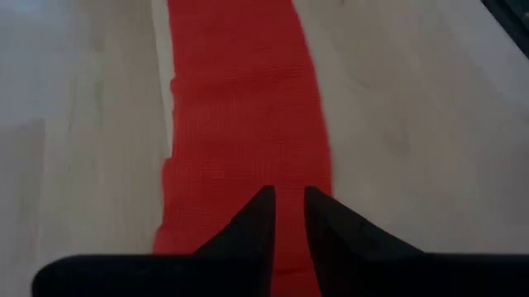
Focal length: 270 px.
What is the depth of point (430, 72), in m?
0.18
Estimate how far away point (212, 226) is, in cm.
14.3
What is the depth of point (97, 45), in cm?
20.9
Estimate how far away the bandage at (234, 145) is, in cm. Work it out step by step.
True span ≈ 9.4 cm
Edges: (174, 142), (329, 151)
Apparent span = √((329 − 174)² + (151 − 142)²) = 155 px
Distance from the camera = focal length × true span ÷ apparent span = 270 × 9.4 ÷ 155 = 16.4 cm
